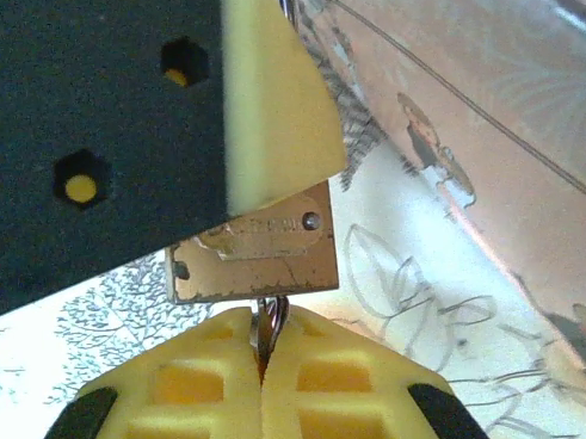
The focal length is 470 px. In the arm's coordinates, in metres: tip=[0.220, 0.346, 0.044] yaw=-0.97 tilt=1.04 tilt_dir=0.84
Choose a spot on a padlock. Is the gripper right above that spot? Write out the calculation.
Padlock: pixel (252, 257)
Spot straight below the gripper: (261, 335)
Error right in the picture ≈ 0.008 m
Error up in the picture ≈ 0.008 m
Picture right, in the arm's axes = (cos(yaw), sin(yaw)) = (cos(-0.97), sin(-0.97)) = (0.565, -0.825)
Picture up, in the arm's axes = (-sin(yaw), cos(yaw)) = (0.825, 0.565)
Move = error right × picture right + error up × picture up = 0.008 × (0.565, -0.825) + 0.008 × (0.825, 0.565) = (0.011, -0.002) m
Goal = tip + move = (0.220, 0.346) + (0.011, -0.002) = (0.231, 0.344) m
Length of the move = √(0.011² + (-0.002)²) = 0.011 m
Lined up (within 0.02 m)? 0.011 < 0.02, so yes
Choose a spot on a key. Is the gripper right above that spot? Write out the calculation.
Key: pixel (272, 317)
Spot straight below the gripper: (261, 335)
Error right in the picture ≈ 0.005 m
Error up in the picture ≈ 0.002 m
Picture right, in the arm's axes = (cos(yaw), sin(yaw)) = (cos(-0.97), sin(-0.97)) = (0.565, -0.825)
Picture up, in the arm's axes = (-sin(yaw), cos(yaw)) = (0.825, 0.565)
Move = error right × picture right + error up × picture up = 0.005 × (0.565, -0.825) + 0.002 × (0.825, 0.565) = (0.004, -0.003) m
Goal = tip + move = (0.220, 0.346) + (0.004, -0.003) = (0.224, 0.343) m
Length of the move = √(0.004² + (-0.003)²) = 0.005 m
Lined up (within 0.02 m)? 0.005 < 0.02, so yes
